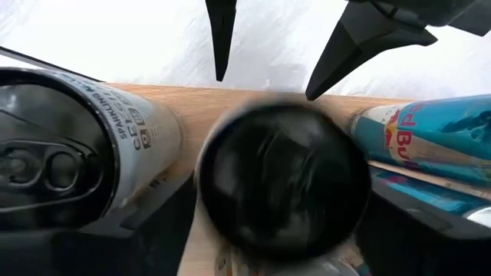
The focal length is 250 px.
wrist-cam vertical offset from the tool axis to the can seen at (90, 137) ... up by 31mm
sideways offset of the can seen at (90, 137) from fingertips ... left by 55mm
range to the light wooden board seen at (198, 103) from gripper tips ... 135mm
